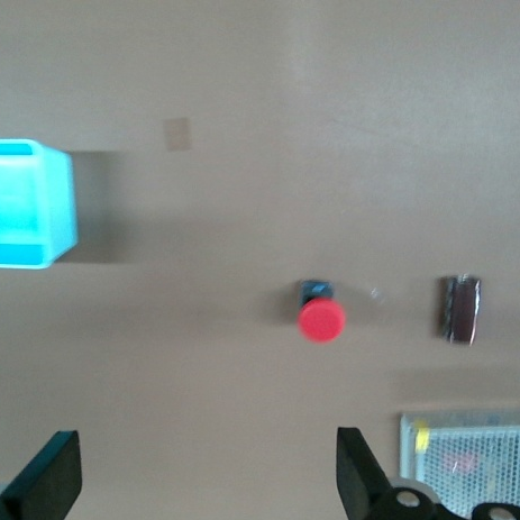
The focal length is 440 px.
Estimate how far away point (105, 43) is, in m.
0.396
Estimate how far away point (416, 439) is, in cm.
42.5
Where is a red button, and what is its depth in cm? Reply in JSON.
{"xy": [322, 317], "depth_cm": 36.3}
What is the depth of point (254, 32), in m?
0.385
